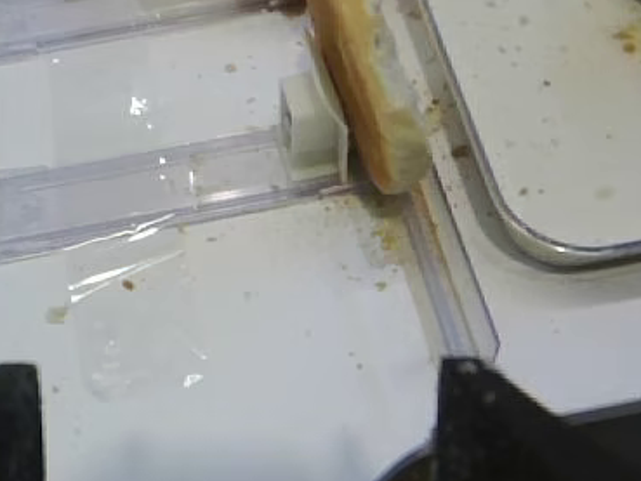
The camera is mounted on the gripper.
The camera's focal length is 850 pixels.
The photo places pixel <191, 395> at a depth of 29 centimetres.
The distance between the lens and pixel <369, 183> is 33 centimetres.
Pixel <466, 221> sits 33 centimetres from the camera.
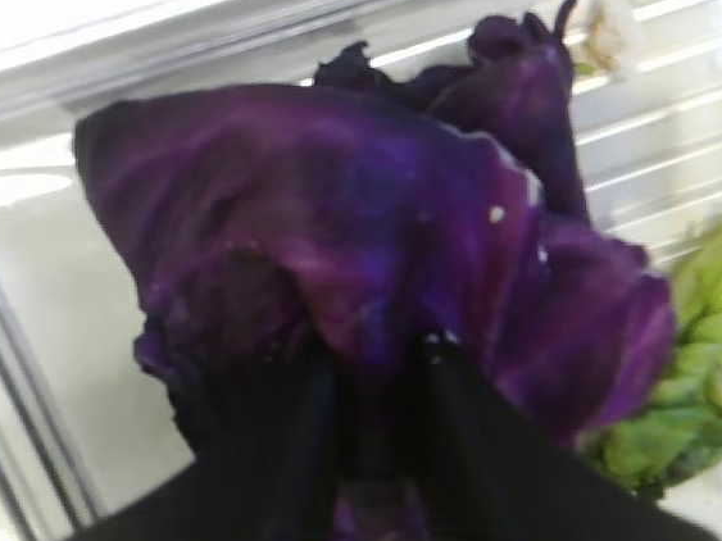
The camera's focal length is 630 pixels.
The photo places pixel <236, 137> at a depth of 10 centimetres.
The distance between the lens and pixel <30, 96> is 13 centimetres.
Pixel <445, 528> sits 9 centimetres from the camera.
